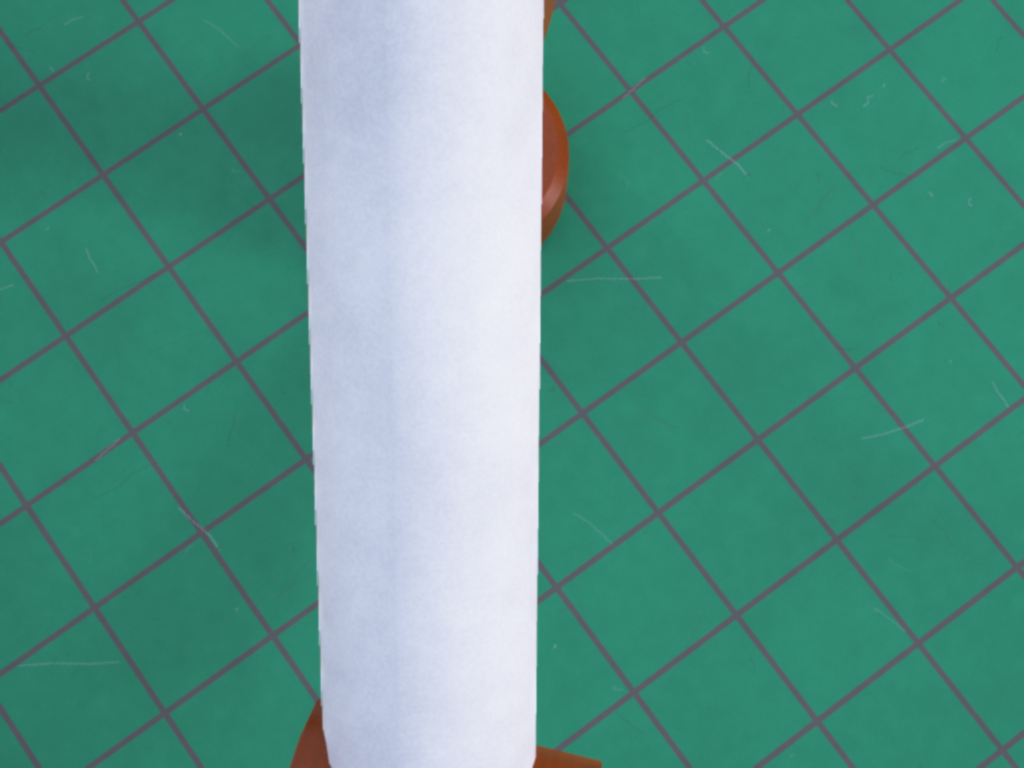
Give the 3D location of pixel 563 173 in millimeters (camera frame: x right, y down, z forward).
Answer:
(19, -77, 611)

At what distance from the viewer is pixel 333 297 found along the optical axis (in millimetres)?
317

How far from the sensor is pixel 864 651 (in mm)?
599

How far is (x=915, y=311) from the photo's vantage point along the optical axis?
0.630 m

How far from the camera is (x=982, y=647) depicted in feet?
1.965

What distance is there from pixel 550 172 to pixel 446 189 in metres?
0.308

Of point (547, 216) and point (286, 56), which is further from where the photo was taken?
point (286, 56)

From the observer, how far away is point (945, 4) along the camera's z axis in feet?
2.172

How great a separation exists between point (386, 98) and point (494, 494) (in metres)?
0.080

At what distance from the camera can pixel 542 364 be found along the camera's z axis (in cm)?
62.6

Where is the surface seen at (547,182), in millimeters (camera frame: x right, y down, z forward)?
(13, -74, 607)

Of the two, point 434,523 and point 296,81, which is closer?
point 434,523

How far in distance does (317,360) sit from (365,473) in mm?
24

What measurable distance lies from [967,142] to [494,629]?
0.388 meters

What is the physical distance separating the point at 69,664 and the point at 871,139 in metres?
0.362

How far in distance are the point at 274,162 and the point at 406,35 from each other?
36.1 centimetres

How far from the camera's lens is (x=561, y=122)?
61.6 cm

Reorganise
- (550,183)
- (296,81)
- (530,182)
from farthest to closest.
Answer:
(296,81), (550,183), (530,182)

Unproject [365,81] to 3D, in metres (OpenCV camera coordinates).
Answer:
(-0.026, -0.054, 0.299)

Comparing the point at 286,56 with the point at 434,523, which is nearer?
the point at 434,523

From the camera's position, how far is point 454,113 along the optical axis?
0.300 meters

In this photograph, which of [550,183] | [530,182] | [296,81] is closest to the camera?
[530,182]

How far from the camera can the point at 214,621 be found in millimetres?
603
